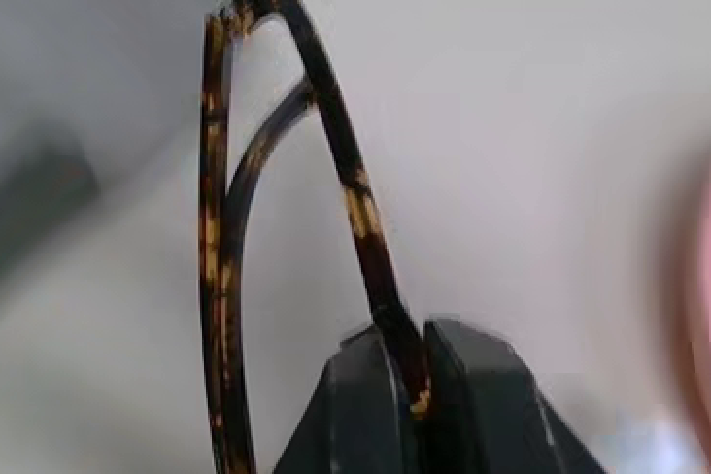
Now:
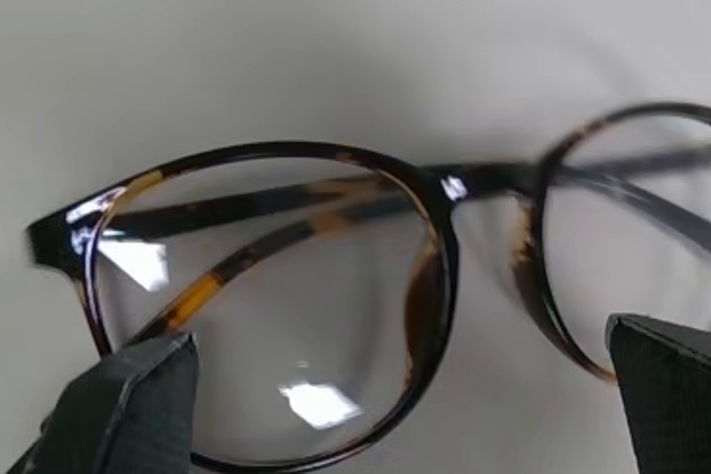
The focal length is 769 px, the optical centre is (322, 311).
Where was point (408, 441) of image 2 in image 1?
out of view
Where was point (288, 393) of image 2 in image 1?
out of view
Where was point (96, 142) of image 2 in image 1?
out of view
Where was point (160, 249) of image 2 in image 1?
out of view
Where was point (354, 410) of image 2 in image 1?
out of view
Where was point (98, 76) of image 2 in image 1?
out of view
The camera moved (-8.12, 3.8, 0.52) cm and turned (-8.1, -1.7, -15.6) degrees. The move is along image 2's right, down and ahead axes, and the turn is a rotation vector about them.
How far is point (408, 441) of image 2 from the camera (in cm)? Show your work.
In image 1: out of view, so can't triangulate
Depth by eye ~ 12.2 cm
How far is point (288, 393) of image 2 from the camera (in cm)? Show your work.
In image 1: out of view, so can't triangulate
Depth by eye ~ 11.9 cm
